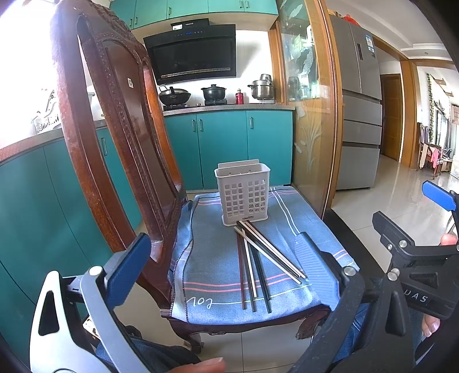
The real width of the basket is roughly 13.9 centimetres.
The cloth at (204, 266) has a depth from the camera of 36.4 centimetres.
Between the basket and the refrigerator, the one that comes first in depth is the basket.
